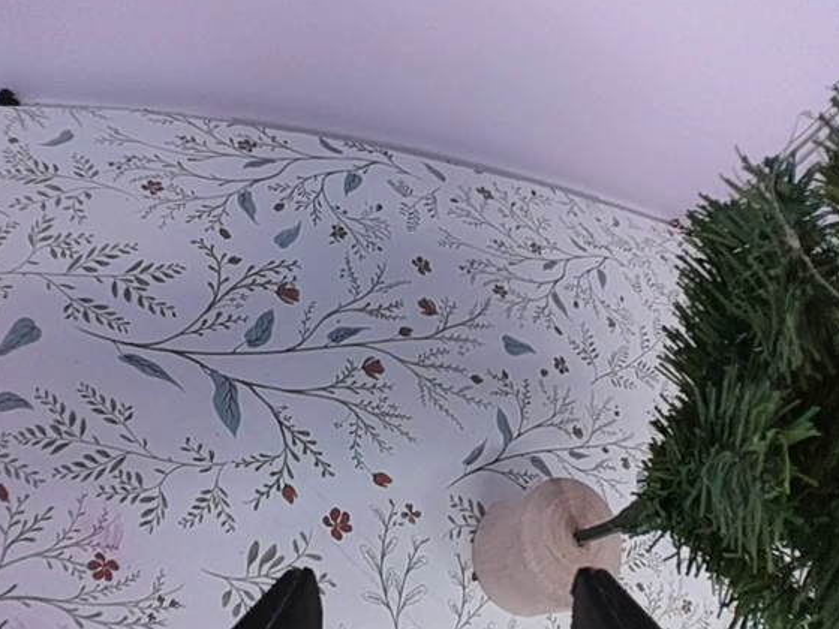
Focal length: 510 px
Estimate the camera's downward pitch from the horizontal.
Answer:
46°
